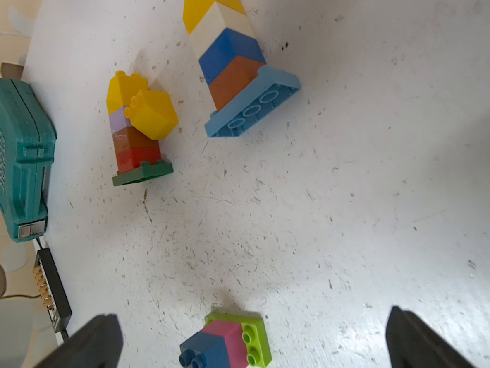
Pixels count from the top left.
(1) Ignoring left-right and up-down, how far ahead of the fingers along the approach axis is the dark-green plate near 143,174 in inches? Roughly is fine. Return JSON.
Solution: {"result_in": 6}
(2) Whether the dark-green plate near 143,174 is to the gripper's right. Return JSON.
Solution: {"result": false}
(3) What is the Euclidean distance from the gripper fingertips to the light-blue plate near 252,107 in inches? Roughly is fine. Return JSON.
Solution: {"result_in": 5}
